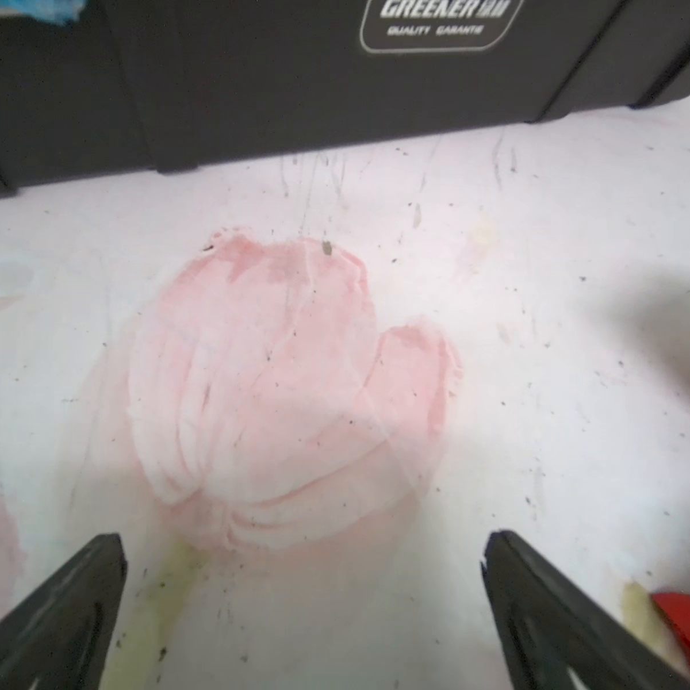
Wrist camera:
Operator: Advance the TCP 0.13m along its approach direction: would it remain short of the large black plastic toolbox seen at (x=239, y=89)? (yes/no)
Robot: no
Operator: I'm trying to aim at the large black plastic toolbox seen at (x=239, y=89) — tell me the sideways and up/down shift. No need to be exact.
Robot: left by 0.02m and up by 0.10m
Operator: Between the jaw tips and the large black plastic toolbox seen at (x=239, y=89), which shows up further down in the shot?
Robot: the jaw tips
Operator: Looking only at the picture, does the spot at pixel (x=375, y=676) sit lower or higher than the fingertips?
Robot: lower
